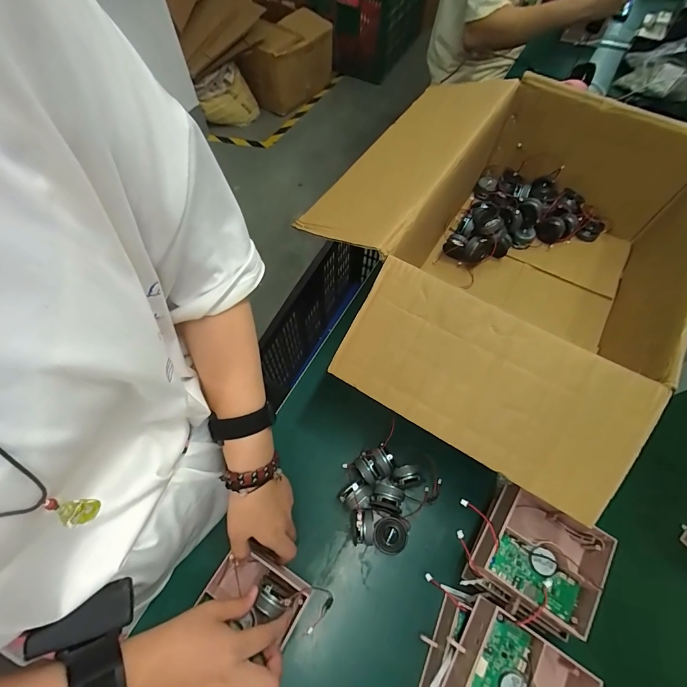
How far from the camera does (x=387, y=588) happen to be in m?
0.431

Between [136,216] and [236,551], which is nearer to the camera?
[136,216]

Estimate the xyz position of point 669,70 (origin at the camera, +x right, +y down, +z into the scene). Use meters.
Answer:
(0.632, -0.529, 0.709)

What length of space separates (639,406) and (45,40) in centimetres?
45.4

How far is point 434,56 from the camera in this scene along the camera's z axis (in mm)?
1127

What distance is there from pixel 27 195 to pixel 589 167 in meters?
0.735

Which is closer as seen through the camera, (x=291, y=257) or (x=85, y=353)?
(x=85, y=353)

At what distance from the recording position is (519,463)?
35.2 cm

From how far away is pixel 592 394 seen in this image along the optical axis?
338 millimetres

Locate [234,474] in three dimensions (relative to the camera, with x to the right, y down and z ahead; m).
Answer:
(-0.106, 0.129, 0.358)

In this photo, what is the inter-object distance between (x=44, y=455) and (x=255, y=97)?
2.333 meters

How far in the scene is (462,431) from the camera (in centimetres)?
36.6

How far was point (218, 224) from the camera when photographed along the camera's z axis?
11.80 inches

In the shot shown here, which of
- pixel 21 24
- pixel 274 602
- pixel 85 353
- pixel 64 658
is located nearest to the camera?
pixel 21 24

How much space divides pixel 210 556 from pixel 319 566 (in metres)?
0.131

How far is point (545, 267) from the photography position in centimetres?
61.8

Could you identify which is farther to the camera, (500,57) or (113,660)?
(500,57)

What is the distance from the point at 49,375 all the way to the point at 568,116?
0.702 m

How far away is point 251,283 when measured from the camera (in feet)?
1.104

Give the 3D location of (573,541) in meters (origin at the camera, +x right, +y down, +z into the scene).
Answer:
(0.251, 0.215, 0.399)

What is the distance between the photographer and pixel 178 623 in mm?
327

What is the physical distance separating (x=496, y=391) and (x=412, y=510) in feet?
0.675

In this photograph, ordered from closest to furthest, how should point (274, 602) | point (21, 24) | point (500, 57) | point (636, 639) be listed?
point (21, 24) → point (274, 602) → point (636, 639) → point (500, 57)
